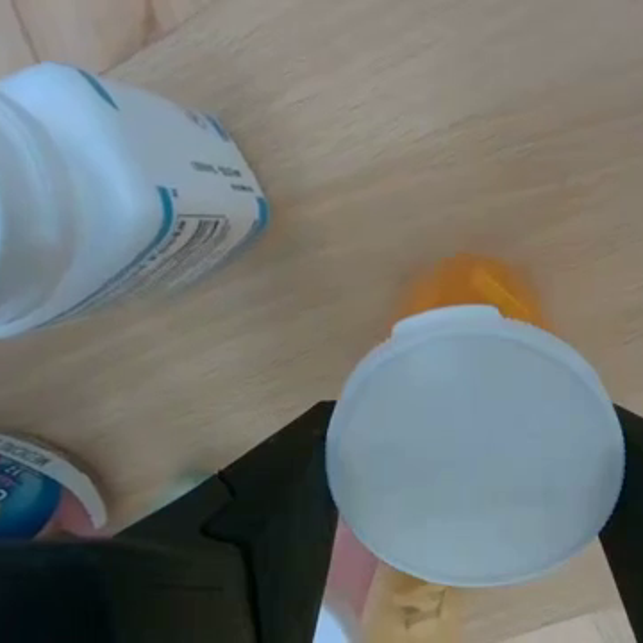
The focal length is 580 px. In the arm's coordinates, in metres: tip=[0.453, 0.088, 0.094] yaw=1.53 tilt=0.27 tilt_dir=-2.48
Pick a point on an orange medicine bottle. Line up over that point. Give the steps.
Orange medicine bottle: at (465, 284)
Going straight down, the gripper lands at: (457, 428)
Gap right in the picture ≈ -0.002 m
Gap up in the picture ≈ 0.024 m
Picture right, in the arm's axes = (cos(yaw), sin(yaw)) = (cos(1.53), sin(1.53)) = (0.041, 0.999)
Picture up, in the arm's axes = (-sin(yaw), cos(yaw)) = (-0.999, 0.041)
Move = gap right × picture right + gap up × picture up = -0.002 × (0.041, 0.999) + 0.024 × (-0.999, 0.041) = (-0.024, -0.001) m
New position = tip + move = (0.453, 0.088) + (-0.024, -0.001) = (0.429, 0.087) m
Length of the move = √((-0.024)² + (-0.001)²) = 0.024 m
Lined up already (within 0.02 m)? 0.024 ≥ 0.02, so no
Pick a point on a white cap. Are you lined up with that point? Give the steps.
White cap: at (474, 468)
Going straight down, the gripper lands at: (457, 428)
Gap right in the picture ≈ 0.005 m
Gap up in the picture ≈ 0.002 m
Picture right, in the arm's axes = (cos(yaw), sin(yaw)) = (cos(1.53), sin(1.53)) = (0.041, 0.999)
Picture up, in the arm's axes = (-sin(yaw), cos(yaw)) = (-0.999, 0.041)
Move = gap right × picture right + gap up × picture up = 0.005 × (0.041, 0.999) + 0.002 × (-0.999, 0.041) = (-0.002, 0.005) m
New position = tip + move = (0.453, 0.088) + (-0.002, 0.005) = (0.451, 0.093) m
Length of the move = √((-0.002)² + 0.005²) = 0.005 m
Lined up (within 0.02 m)? 0.005 < 0.02, so yes
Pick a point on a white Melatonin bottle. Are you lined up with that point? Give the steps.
White Melatonin bottle: at (24, 197)
Going straight down, the gripper lands at: (457, 428)
Gap right in the picture ≈ -0.057 m
Gap up in the picture ≈ 0.041 m
Picture right, in the arm's axes = (cos(yaw), sin(yaw)) = (cos(1.53), sin(1.53)) = (0.041, 0.999)
Picture up, in the arm's axes = (-sin(yaw), cos(yaw)) = (-0.999, 0.041)
Move = gap right × picture right + gap up × picture up = -0.057 × (0.041, 0.999) + 0.041 × (-0.999, 0.041) = (-0.043, -0.055) m
New position = tip + move = (0.453, 0.088) + (-0.043, -0.055) = (0.410, 0.033) m
Length of the move = √((-0.043)² + (-0.055)²) = 0.070 m
Lined up (within 0.02 m)? 0.070 ≥ 0.02, so no
